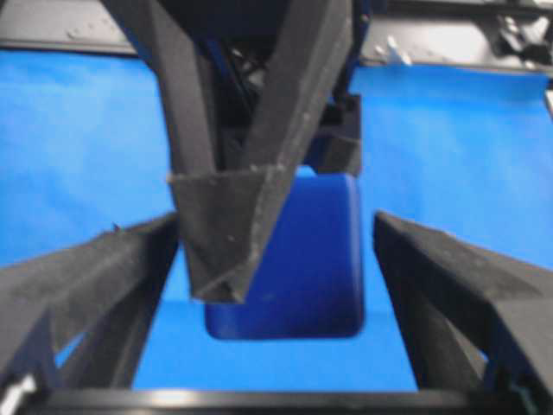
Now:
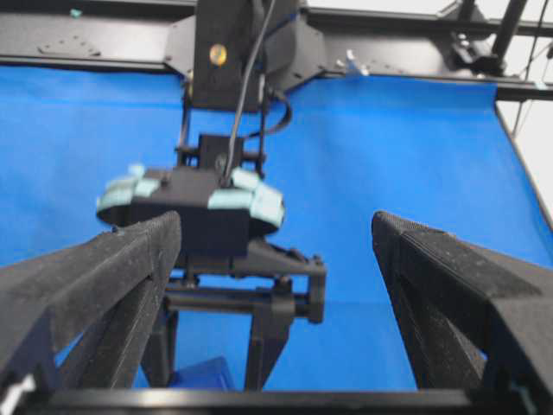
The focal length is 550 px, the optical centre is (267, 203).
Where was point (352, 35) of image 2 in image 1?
[393, 18]
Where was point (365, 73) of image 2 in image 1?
[407, 60]
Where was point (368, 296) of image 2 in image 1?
hidden
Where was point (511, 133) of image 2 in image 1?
out of view
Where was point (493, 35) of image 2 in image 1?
[543, 20]
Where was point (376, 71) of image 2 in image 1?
[418, 58]
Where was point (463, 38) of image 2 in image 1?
[511, 22]
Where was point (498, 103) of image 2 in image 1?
[547, 93]
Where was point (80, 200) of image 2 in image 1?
[110, 195]
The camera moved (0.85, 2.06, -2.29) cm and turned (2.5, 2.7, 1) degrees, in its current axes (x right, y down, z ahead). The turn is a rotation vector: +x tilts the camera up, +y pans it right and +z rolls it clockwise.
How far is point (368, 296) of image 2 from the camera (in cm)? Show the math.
Match in image 1: hidden, so can't triangulate
Depth ≈ 47.7 cm
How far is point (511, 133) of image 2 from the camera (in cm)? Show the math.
Match in image 1: out of view, so can't triangulate
Depth ≈ 64.7 cm
